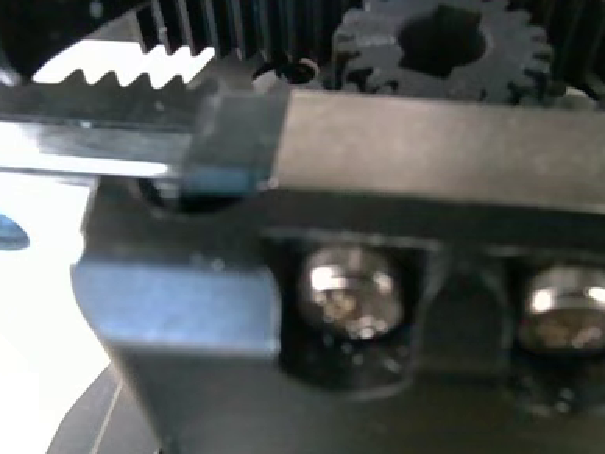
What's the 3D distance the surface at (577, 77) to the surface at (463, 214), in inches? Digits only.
1.4
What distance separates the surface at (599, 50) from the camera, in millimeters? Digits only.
62
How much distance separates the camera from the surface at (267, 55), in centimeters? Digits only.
5.7
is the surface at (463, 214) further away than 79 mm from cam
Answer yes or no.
No
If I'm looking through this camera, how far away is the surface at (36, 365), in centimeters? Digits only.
9.9
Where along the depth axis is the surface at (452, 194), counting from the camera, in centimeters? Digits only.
3.5
